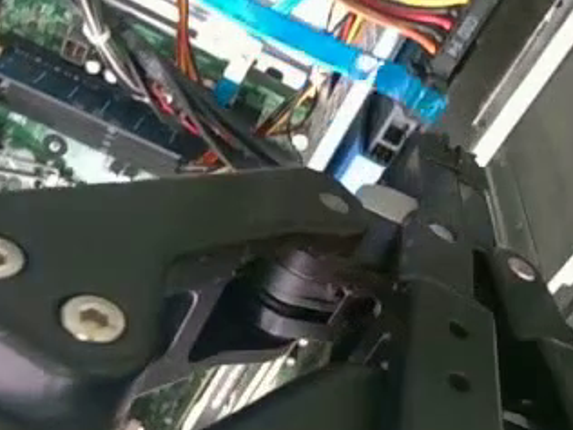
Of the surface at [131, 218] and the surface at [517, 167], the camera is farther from the surface at [517, 167].
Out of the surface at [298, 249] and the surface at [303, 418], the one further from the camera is the surface at [298, 249].
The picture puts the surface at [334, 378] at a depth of 8.3 centimetres.
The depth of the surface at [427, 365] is 7.9 centimetres.
